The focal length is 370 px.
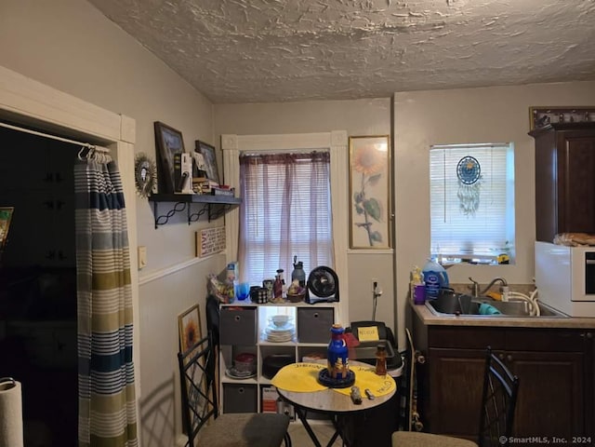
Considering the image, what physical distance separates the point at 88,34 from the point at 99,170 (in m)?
0.57

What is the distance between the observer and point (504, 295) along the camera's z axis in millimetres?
2691

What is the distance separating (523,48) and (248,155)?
2.02 metres

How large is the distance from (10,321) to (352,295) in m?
2.26

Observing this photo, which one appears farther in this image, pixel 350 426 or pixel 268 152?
pixel 268 152

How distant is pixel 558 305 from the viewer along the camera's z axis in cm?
241

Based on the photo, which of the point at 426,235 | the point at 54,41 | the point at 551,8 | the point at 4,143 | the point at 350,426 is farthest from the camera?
the point at 426,235

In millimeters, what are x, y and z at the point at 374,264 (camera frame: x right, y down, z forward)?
(619, 334, 3010)

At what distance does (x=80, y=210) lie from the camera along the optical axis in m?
1.53

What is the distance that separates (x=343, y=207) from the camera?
303 centimetres

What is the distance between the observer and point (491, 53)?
7.07 ft

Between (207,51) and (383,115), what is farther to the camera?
(383,115)

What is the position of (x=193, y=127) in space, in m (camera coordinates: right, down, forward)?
(-0.75, -0.69, 2.69)

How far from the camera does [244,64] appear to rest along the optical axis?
89.0 inches

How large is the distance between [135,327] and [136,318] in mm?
40

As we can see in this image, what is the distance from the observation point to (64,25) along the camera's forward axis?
1407 mm

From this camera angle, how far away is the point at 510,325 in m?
2.26

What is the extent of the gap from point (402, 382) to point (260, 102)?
2.37 meters

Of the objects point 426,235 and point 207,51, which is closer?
point 207,51

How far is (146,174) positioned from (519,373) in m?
2.47

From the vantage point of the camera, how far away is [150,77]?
80.7 inches

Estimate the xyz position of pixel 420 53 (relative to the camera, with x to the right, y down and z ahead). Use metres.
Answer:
(0.71, -0.97, 2.14)

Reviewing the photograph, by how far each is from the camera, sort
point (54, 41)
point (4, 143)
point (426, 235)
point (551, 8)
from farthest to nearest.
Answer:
point (426, 235) > point (4, 143) > point (551, 8) > point (54, 41)
